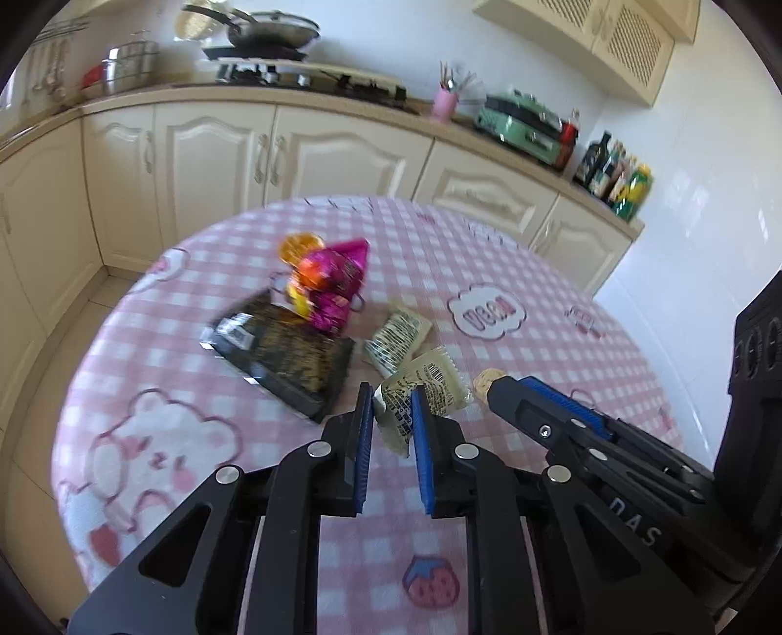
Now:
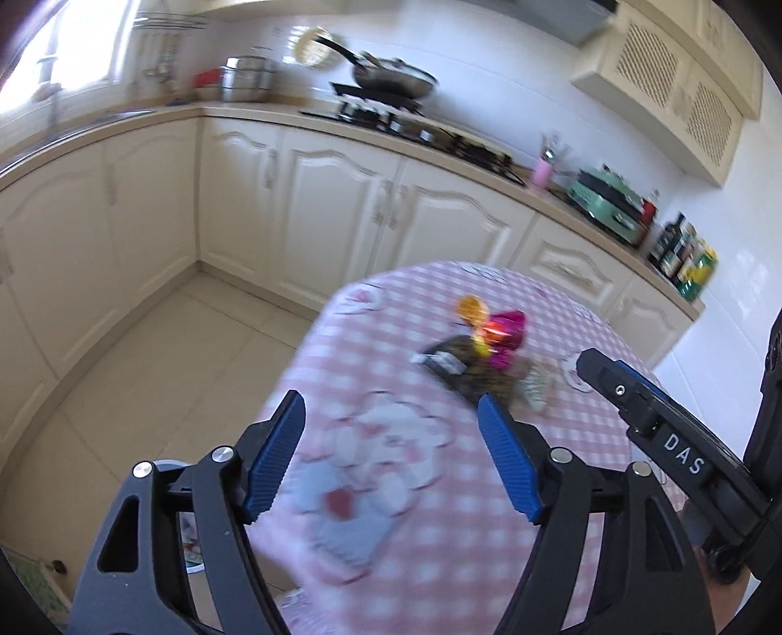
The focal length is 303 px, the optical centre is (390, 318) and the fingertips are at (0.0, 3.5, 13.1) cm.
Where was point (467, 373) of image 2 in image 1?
[258, 346]
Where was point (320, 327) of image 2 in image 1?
[111, 317]
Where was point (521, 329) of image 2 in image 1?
[362, 264]
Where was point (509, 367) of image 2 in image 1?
[340, 323]
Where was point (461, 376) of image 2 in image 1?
[251, 352]
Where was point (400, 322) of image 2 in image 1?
[196, 288]
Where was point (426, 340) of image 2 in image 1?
[223, 306]
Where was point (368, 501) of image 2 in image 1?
[129, 543]
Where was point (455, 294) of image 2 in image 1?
[286, 236]
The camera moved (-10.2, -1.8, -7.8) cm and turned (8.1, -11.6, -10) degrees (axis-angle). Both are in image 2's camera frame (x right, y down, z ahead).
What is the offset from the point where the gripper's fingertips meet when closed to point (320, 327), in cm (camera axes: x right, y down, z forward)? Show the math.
Match in image 1: (111, 317)
Lens distortion: too large to triangulate
Depth by eye: about 26.0 cm
Right of the camera: about -6.2 cm
Down from the camera: about 0.8 cm
Offset = (right, down, depth) - fingertips = (-6.2, 0.8, 26.0) - (0.0, 3.5, 13.1) = (-6.2, -2.7, 12.9) cm
Between the fingers? no
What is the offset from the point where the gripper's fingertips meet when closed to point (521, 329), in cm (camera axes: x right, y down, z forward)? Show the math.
Match in image 1: (362, 264)
Lens distortion: too large to triangulate
Depth by eye: about 26.5 cm
Right of the camera: about 12.2 cm
Down from the camera: about 1.1 cm
Offset = (right, down, depth) - fingertips = (12.2, 1.1, 26.5) - (0.0, 3.5, 13.1) = (12.2, -2.4, 13.4) cm
Between the fingers? no
